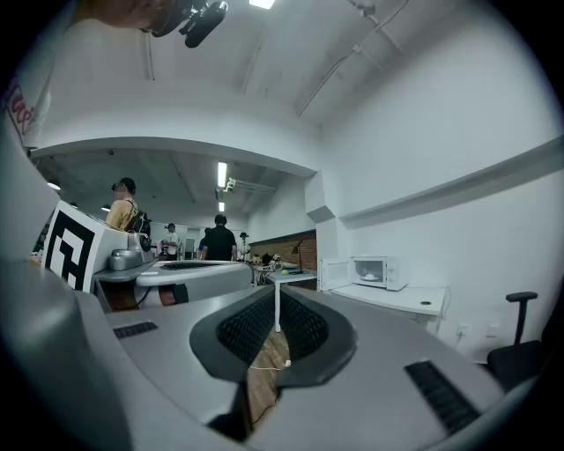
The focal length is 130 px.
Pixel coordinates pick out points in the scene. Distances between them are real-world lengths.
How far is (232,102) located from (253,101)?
333 mm

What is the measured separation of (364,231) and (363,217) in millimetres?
168

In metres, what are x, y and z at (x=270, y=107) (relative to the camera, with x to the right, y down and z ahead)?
(-0.158, -1.783, 1.672)

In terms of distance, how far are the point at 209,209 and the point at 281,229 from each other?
438.0 centimetres

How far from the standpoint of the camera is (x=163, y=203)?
5.009 m

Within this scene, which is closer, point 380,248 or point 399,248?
point 399,248

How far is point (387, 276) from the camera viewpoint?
31.62 inches

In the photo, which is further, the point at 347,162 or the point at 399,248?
the point at 347,162

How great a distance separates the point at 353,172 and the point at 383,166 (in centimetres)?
37.6

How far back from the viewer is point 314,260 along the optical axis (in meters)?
2.245

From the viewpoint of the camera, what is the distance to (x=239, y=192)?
4.741 meters

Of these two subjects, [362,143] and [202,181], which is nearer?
[362,143]

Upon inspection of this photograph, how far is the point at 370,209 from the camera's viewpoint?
1.243 meters

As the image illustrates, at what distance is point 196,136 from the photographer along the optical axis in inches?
45.44

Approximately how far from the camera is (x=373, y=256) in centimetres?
95.6

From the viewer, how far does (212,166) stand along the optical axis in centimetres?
351.0

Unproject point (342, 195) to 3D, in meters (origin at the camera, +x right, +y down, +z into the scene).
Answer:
(0.763, -0.333, 1.562)
